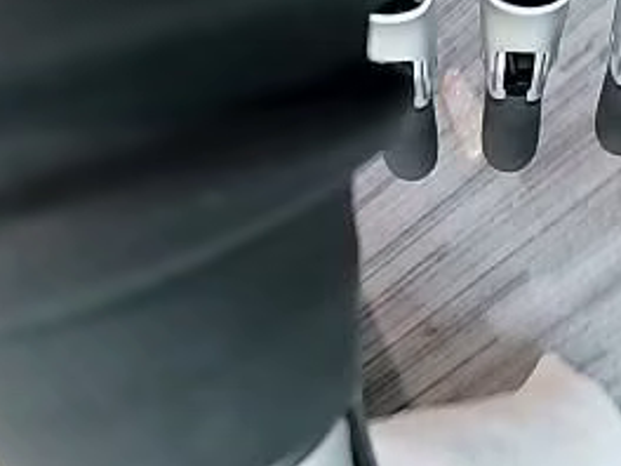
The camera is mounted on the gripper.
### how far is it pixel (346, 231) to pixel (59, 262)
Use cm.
Roughly 2.4 cm in a straight line.

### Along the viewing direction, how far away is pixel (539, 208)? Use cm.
I'd estimate 60.5 cm.

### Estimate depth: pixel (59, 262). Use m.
0.054 m.

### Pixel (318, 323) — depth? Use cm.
6.4 cm from the camera.

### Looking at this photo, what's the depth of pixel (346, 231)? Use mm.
66 mm, roughly.

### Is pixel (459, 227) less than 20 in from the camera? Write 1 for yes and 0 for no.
0

